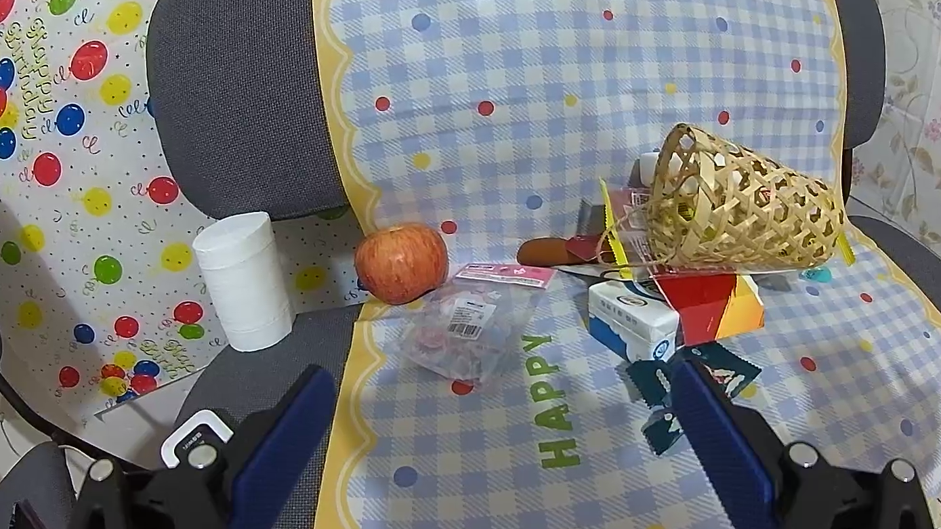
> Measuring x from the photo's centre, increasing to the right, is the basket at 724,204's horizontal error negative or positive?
positive
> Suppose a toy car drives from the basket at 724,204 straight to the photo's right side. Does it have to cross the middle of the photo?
no
